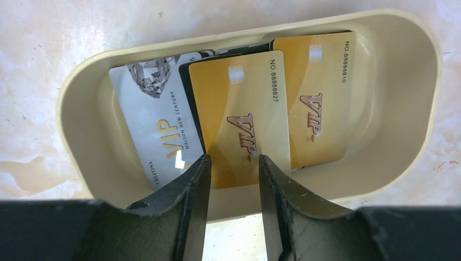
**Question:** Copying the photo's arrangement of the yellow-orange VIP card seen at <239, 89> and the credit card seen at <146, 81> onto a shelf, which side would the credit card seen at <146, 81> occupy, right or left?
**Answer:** left

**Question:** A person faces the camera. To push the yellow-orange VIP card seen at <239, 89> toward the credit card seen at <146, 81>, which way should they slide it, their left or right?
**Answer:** right

